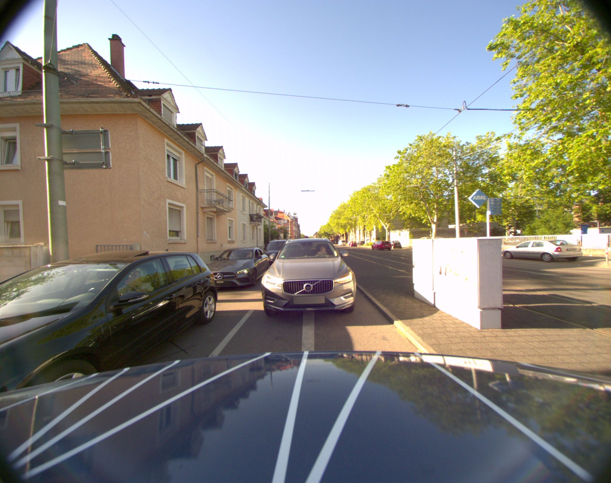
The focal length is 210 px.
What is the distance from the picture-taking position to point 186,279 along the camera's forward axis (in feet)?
12.6

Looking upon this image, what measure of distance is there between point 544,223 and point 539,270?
18.5 metres

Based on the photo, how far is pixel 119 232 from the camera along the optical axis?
364 inches

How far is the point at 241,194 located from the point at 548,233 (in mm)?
31137

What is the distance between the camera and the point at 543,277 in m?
7.94

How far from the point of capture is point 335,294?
3810 mm

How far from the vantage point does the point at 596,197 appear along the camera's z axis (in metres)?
41.4

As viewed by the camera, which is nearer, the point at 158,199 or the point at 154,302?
the point at 154,302

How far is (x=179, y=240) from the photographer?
1248 cm

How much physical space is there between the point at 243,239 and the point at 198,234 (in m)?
10.4

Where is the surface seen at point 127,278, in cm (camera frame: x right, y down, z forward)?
(-231, 45, 276)

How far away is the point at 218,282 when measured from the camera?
6955 mm

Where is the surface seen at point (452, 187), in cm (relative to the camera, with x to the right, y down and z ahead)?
(2067, -806, 3048)

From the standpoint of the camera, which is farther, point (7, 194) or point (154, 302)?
point (7, 194)

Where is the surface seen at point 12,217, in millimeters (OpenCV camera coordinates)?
(-12976, -1162, 9471)

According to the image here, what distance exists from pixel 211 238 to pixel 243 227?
820 cm

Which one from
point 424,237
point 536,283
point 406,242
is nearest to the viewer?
point 536,283

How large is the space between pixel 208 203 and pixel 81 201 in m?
7.38

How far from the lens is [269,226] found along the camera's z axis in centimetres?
3878

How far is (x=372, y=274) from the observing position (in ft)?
32.1

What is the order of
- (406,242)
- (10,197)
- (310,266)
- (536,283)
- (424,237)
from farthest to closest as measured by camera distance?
(406,242)
(424,237)
(10,197)
(536,283)
(310,266)

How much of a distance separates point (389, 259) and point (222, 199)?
1341cm

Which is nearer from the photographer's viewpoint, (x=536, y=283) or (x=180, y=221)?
(x=536, y=283)
